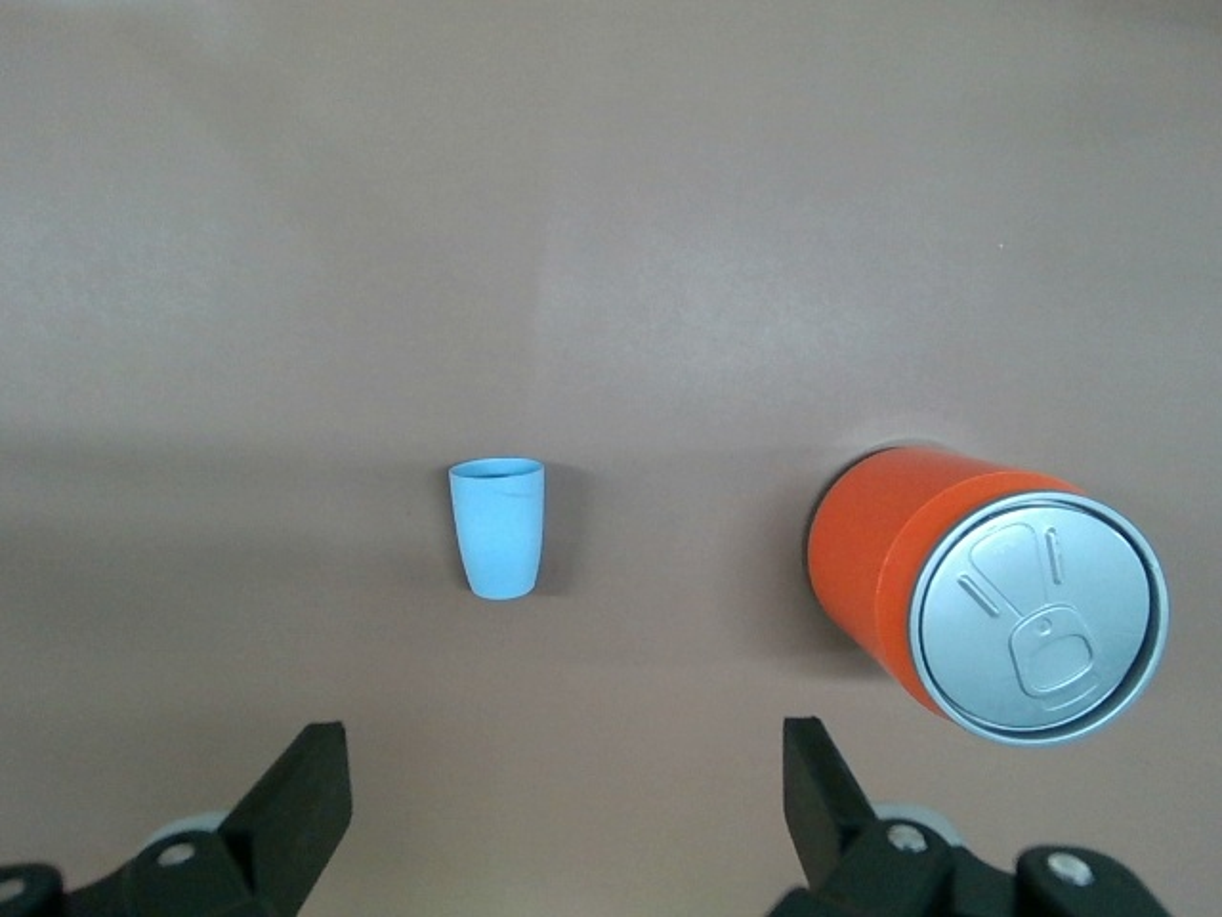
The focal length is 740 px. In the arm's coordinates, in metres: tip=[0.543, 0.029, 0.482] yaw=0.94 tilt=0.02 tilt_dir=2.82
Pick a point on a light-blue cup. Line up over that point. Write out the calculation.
Light-blue cup: pixel (493, 491)
Going straight down, the gripper lands at: (600, 473)
Error right in the picture ≈ -0.083 m
Error up in the picture ≈ -0.006 m
Picture right, in the arm's axes = (cos(yaw), sin(yaw)) = (cos(0.94), sin(0.94)) = (0.590, 0.808)
Picture up, in the arm's axes = (-sin(yaw), cos(yaw)) = (-0.808, 0.590)
Move = error right × picture right + error up × picture up = -0.083 × (0.590, 0.808) + (-0.006) × (-0.808, 0.590) = (-0.044, -0.071) m
New position = tip + move = (0.543, 0.029) + (-0.044, -0.071) = (0.499, -0.042) m
Distance to move = √((-0.044)² + (-0.071)²) = 0.084 m
Lined up to begin with (within 0.02 m)? 0.084 ≥ 0.02, so no
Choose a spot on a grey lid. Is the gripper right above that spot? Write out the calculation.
Grey lid: pixel (1037, 625)
Going straight down, the gripper lands at: (600, 473)
Error right in the picture ≈ 0.277 m
Error up in the picture ≈ -0.078 m
Picture right, in the arm's axes = (cos(yaw), sin(yaw)) = (cos(0.94), sin(0.94)) = (0.590, 0.808)
Picture up, in the arm's axes = (-sin(yaw), cos(yaw)) = (-0.808, 0.590)
Move = error right × picture right + error up × picture up = 0.277 × (0.590, 0.808) + (-0.078) × (-0.808, 0.590) = (0.226, 0.178) m
New position = tip + move = (0.543, 0.029) + (0.226, 0.178) = (0.769, 0.207) m
Distance to move = √(0.226² + 0.178²) = 0.288 m
Lined up (within 0.02 m)? 0.288 ≥ 0.02, so no
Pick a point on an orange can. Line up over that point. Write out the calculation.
Orange can: pixel (1007, 597)
Going straight down, the gripper lands at: (600, 473)
Error right in the picture ≈ 0.256 m
Error up in the picture ≈ -0.059 m
Picture right, in the arm's axes = (cos(yaw), sin(yaw)) = (cos(0.94), sin(0.94)) = (0.590, 0.808)
Picture up, in the arm's axes = (-sin(yaw), cos(yaw)) = (-0.808, 0.590)
Move = error right × picture right + error up × picture up = 0.256 × (0.590, 0.808) + (-0.059) × (-0.808, 0.590) = (0.199, 0.172) m
New position = tip + move = (0.543, 0.029) + (0.199, 0.172) = (0.742, 0.201) m
Distance to move = √(0.199² + 0.172²) = 0.263 m
Lined up to begin with (within 0.02 m)? 0.263 ≥ 0.02, so no
